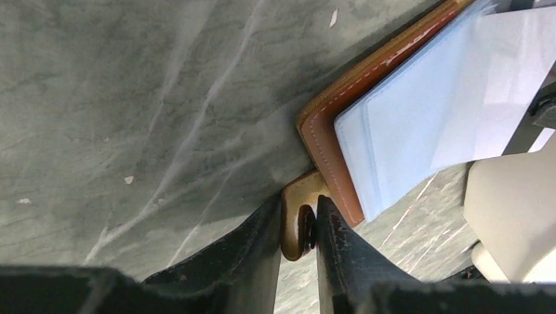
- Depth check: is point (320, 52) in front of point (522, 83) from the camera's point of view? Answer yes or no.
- yes
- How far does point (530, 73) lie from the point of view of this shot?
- 13.9 cm
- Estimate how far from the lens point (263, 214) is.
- 12.1 cm
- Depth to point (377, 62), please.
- 11.1 cm
